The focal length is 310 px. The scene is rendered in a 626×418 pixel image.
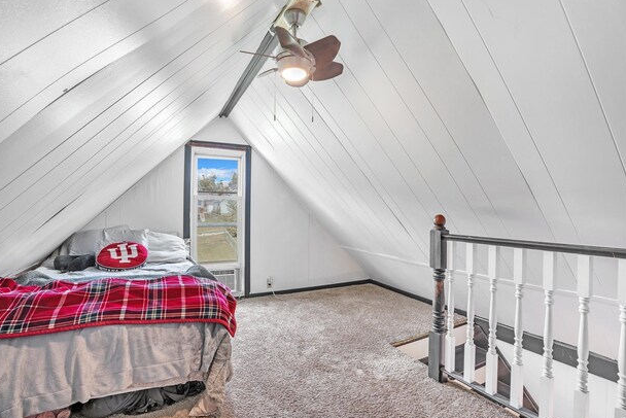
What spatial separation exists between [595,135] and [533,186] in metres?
0.44

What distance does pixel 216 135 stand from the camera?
3895mm

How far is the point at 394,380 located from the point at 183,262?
207 cm

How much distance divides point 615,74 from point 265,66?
6.88ft

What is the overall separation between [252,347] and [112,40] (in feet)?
7.75

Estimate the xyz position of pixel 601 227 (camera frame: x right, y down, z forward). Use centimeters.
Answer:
(149, 9, 159)

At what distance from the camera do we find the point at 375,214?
10.1 ft

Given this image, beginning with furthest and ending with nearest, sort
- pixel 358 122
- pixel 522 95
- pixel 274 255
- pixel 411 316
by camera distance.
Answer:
1. pixel 274 255
2. pixel 411 316
3. pixel 358 122
4. pixel 522 95

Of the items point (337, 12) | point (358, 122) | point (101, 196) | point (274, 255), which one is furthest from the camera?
point (274, 255)

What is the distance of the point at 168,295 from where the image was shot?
174 cm

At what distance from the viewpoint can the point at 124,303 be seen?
1651 millimetres

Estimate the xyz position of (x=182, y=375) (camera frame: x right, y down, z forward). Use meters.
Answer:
(-0.71, 0.90, 1.70)

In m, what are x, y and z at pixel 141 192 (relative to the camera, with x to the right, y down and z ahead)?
(-1.98, -0.20, 3.62)

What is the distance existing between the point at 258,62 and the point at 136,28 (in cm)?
162

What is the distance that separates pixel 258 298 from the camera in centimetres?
401

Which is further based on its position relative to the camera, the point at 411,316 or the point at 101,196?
the point at 411,316

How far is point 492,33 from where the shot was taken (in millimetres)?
1248

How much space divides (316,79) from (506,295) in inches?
91.1

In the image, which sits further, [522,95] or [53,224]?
[53,224]

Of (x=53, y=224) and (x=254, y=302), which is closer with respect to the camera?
(x=53, y=224)

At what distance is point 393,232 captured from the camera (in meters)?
3.09

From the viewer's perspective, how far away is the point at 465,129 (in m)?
1.65

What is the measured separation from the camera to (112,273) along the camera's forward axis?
2505 millimetres
